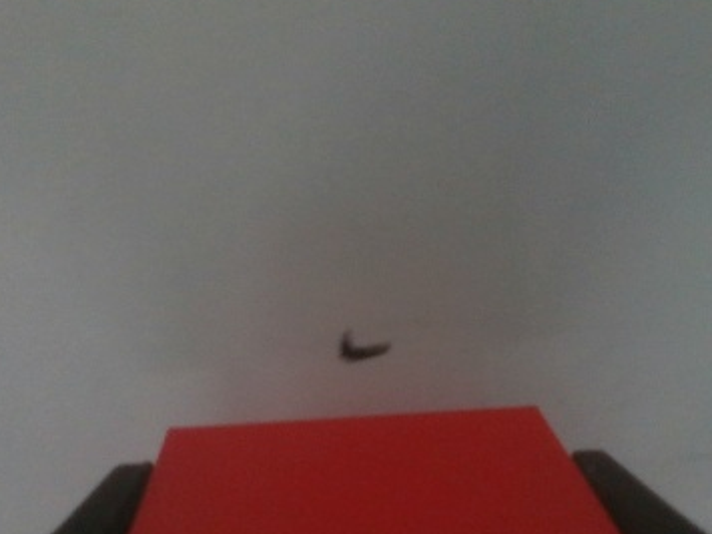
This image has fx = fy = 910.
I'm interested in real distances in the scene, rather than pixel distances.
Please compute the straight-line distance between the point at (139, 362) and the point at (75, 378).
10mm
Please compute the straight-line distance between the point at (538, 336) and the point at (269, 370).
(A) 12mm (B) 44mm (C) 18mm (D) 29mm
B
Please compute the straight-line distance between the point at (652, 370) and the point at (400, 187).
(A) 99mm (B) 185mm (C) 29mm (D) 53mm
D
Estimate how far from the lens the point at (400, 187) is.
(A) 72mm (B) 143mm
B
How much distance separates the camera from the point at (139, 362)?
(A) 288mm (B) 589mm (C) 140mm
C
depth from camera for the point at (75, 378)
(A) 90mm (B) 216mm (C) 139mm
C
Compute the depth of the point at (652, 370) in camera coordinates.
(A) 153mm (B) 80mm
A
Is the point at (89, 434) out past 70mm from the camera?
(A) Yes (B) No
A
